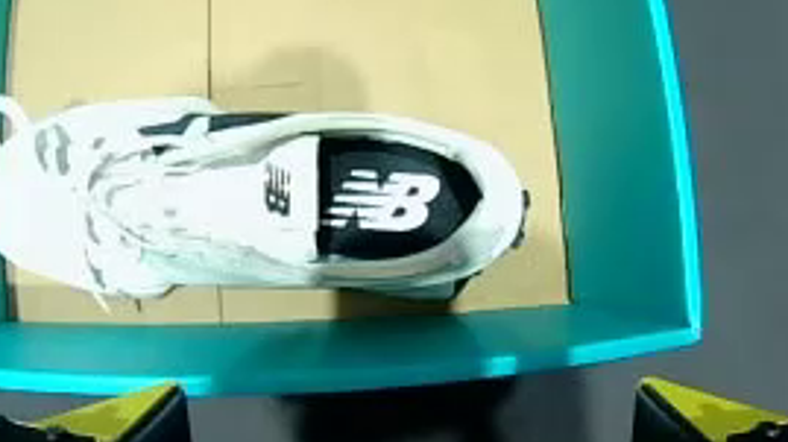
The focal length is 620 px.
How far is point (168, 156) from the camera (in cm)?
26.2
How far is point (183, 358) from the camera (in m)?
0.245
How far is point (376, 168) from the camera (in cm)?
30.9
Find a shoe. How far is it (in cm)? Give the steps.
Location: (174, 191)
Edges: (251, 115), (251, 285)
Apparent size = 285 - 115 = 170 px
Real size ≈ 7.4 cm
Depth = focal length · real size / apparent size = 620 · 7.4 / 170 = 27.0 cm
